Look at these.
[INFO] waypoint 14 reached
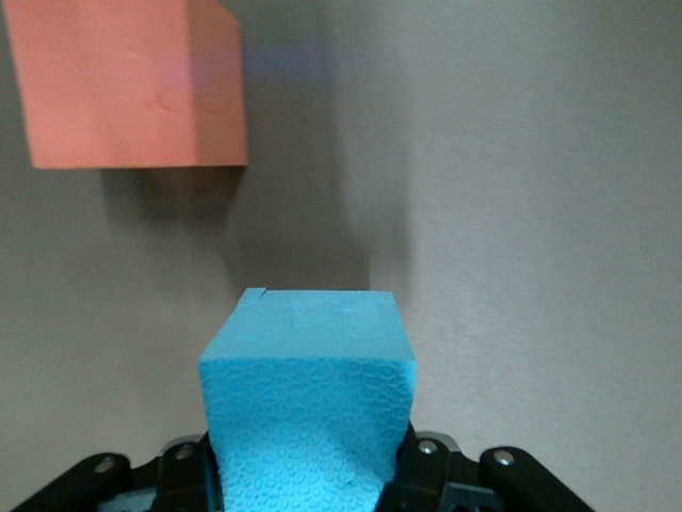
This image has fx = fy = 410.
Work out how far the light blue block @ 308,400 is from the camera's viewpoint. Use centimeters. 11.4
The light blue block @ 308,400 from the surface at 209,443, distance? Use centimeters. 3.5
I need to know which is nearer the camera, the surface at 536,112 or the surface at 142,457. surface at 536,112
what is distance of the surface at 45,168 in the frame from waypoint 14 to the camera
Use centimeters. 13.8
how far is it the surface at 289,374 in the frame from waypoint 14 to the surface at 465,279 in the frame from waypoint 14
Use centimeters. 11.5
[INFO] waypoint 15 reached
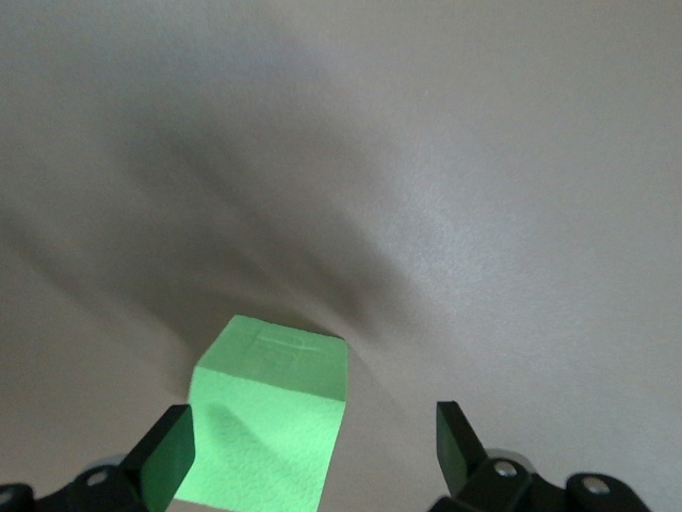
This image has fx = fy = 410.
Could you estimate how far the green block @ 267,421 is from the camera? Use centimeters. 15.6
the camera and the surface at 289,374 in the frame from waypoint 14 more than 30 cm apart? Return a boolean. false
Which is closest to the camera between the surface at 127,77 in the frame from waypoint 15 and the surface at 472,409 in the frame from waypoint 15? surface at 127,77 in the frame from waypoint 15
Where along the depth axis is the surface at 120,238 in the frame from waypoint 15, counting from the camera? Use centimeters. 20.5
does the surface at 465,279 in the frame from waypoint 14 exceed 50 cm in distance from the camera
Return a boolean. false
